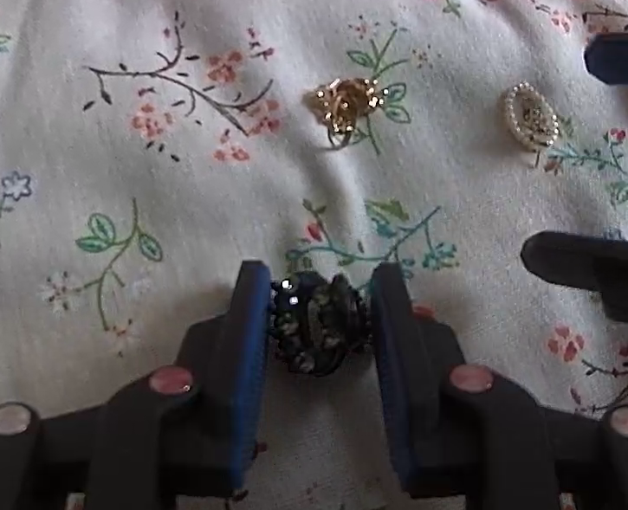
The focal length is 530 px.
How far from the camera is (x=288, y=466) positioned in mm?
115

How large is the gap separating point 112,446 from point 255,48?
12.0 centimetres

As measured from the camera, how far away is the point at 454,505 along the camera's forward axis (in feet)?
0.376

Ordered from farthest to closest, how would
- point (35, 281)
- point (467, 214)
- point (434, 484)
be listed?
point (467, 214), point (35, 281), point (434, 484)

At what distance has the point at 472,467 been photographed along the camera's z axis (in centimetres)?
7.3

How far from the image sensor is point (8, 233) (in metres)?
0.123

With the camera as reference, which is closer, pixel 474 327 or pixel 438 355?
pixel 438 355

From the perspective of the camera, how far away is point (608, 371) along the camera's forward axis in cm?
13.1

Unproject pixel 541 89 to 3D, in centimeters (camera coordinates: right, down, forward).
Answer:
(7.5, -5.2, 15.8)

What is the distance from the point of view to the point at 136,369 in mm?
120

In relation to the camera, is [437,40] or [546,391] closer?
[546,391]

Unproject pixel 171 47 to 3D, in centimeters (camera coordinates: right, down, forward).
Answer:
(-4.4, -6.1, 14.8)

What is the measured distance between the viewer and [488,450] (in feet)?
0.229

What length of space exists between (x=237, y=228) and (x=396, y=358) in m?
0.060

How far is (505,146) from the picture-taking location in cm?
15.2

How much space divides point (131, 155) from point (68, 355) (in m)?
0.055

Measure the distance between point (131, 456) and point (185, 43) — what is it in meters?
0.123

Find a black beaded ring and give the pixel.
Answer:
(318,323)
